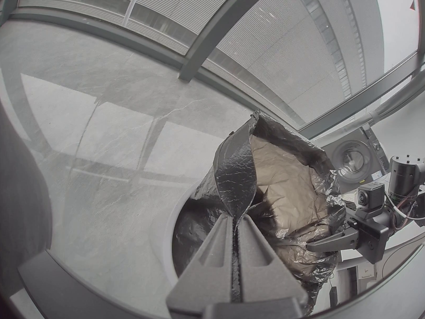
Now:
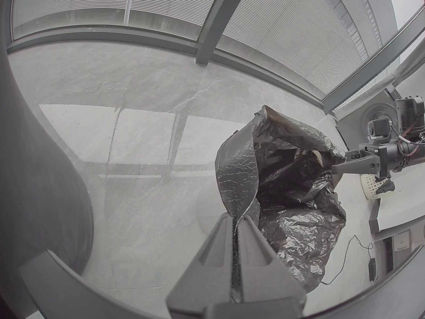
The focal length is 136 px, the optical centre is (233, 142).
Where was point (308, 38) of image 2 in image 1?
[294, 71]
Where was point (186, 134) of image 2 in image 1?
[151, 154]
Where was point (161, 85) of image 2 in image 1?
[137, 97]
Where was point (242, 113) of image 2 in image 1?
[213, 137]
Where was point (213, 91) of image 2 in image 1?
[189, 111]
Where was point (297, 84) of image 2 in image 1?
[276, 112]
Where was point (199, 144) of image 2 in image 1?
[162, 166]
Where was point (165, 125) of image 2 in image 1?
[131, 141]
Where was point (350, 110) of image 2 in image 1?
[325, 143]
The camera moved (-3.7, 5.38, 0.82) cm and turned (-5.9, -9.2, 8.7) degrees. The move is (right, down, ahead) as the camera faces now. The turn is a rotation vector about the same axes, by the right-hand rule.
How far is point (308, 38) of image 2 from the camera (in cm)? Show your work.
Match in image 1: (294, 71)
Lens distortion: too large to triangulate
Depth ~ 70.8 cm
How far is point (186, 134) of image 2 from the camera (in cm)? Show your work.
Match in image 1: (151, 154)
Lens distortion: too large to triangulate
Depth ~ 41.9 cm
